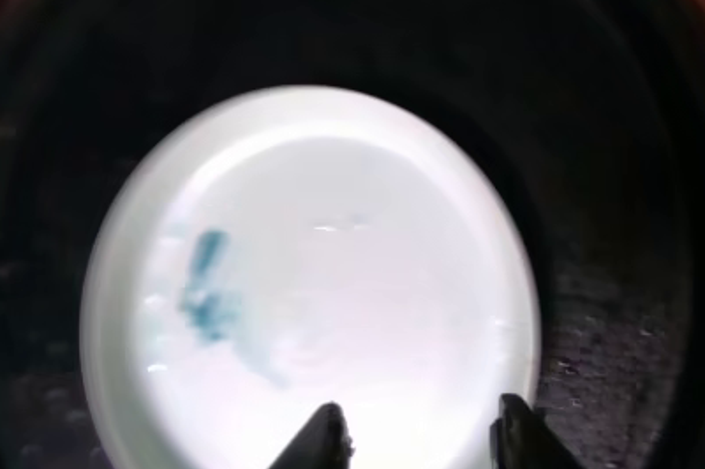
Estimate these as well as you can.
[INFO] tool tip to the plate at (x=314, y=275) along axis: 13 centimetres
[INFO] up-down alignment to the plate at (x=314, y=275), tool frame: 4 centimetres down
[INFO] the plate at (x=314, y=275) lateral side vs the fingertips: left
